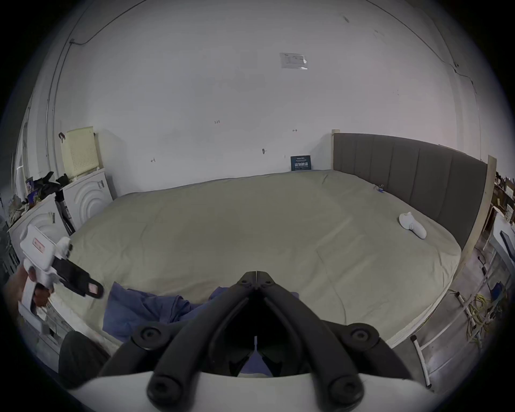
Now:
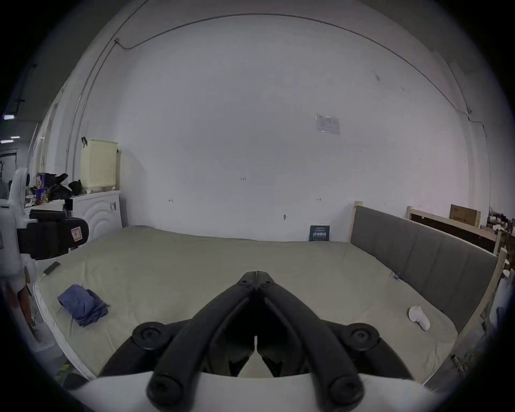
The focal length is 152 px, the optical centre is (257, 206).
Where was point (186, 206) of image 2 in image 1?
[167, 161]
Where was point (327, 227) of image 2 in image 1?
[308, 156]
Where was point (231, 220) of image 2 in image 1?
[212, 163]
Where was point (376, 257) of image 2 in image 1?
[358, 177]
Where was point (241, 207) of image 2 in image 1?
[219, 149]
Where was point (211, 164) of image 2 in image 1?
[184, 115]
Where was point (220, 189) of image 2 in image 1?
[196, 136]
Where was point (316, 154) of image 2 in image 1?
[285, 88]
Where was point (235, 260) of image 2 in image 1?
[218, 193]
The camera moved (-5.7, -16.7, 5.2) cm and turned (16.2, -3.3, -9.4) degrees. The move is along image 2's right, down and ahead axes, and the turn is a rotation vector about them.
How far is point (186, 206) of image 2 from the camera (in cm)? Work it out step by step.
In image 1: (167, 161)
Lens distortion: too large to triangulate
Depth: about 120.8 cm
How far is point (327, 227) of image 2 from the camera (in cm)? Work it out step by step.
In image 1: (308, 156)
Lens distortion: too large to triangulate
Depth: about 119.1 cm
